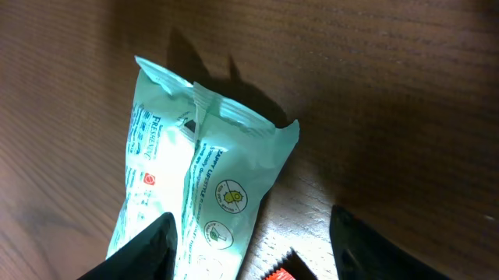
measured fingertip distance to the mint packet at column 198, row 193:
23mm.
